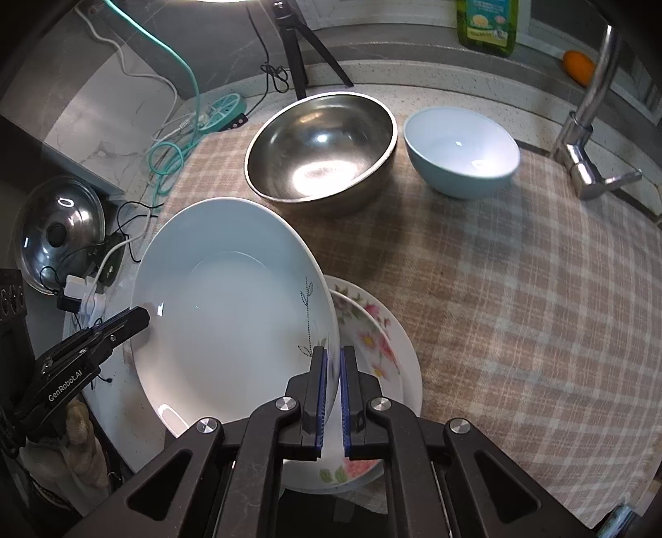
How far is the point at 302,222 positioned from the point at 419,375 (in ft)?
0.616

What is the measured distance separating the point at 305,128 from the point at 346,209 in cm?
11.6

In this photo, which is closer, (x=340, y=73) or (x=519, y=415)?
(x=519, y=415)

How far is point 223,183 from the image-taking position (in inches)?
12.56

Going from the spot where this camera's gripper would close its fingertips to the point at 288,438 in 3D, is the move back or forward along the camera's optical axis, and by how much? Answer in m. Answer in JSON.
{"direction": "back", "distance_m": 0.062}

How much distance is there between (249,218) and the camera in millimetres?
147

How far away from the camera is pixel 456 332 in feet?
0.653

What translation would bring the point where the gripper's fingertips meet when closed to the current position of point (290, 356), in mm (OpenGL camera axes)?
(-27, -6, -24)

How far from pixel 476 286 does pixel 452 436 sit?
17.3cm

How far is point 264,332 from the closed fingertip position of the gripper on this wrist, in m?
0.056

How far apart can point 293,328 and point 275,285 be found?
30mm

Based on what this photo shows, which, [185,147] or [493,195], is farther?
[185,147]

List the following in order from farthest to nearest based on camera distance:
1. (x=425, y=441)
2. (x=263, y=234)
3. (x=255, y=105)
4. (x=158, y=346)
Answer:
(x=255, y=105) → (x=158, y=346) → (x=263, y=234) → (x=425, y=441)

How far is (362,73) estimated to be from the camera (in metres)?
0.318

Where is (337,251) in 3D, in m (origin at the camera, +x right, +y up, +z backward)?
(0.005, 0.035, -0.243)

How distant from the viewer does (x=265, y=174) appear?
0.754ft

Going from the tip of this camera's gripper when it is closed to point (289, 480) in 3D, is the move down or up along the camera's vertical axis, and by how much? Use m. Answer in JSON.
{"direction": "down", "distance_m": 0.128}

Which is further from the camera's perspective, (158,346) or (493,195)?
(493,195)

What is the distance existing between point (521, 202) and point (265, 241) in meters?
0.249

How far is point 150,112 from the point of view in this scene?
0.388 metres

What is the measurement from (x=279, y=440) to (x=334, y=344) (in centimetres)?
6.1

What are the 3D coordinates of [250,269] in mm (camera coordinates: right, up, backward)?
(-55, 12, -165)

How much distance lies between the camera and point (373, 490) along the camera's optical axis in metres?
0.185

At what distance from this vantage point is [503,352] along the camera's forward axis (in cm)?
18.2

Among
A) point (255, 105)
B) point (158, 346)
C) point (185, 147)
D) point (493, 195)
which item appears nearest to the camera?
point (158, 346)

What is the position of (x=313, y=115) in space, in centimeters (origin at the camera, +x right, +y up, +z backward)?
(-2.0, 18.4, -22.8)

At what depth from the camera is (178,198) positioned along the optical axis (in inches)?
13.67
